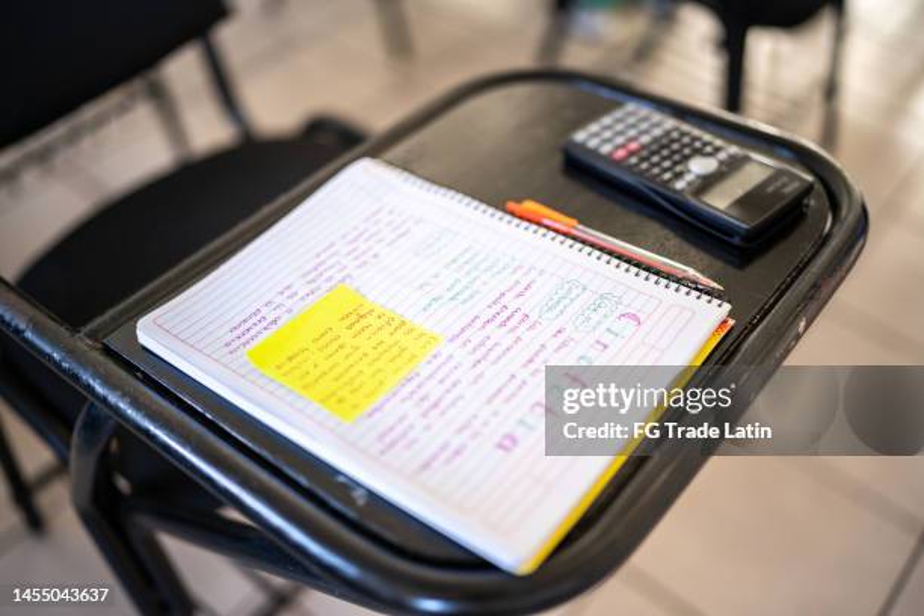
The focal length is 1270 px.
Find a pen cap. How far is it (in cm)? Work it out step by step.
Location: (539, 213)
Edges: (508, 204), (577, 222)
Size in pixels = √((577 − 508)² + (222 − 204)²) = 71 px
True size ≈ 4.4 cm
Distance = focal length × true size ÷ size in pixels = 1270 × 4.4 ÷ 71 = 78.7 cm
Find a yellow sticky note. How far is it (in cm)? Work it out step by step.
Location: (343, 352)
Edges: (248, 358), (441, 340)
Size in pixels = √((441 − 248)² + (358 − 340)²) = 194 px
True size ≈ 10.5 cm
Distance = focal length × true size ÷ size in pixels = 1270 × 10.5 ÷ 194 = 68.7 cm
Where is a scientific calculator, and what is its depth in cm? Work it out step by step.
Location: (692, 169)
Edges: (577, 130), (797, 209)
Size in pixels = √((797 − 577)² + (209 − 130)²) = 234 px
True size ≈ 14.5 cm
Distance = focal length × true size ÷ size in pixels = 1270 × 14.5 ÷ 234 = 78.7 cm
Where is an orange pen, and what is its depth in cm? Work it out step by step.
Location: (604, 240)
Edges: (508, 203), (720, 287)
Size in pixels = √((720 − 508)² + (287 − 203)²) = 228 px
True size ≈ 13.8 cm
Distance = focal length × true size ÷ size in pixels = 1270 × 13.8 ÷ 228 = 76.9 cm
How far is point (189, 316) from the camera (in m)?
0.717
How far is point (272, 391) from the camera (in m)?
0.671
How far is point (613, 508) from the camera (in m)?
0.632
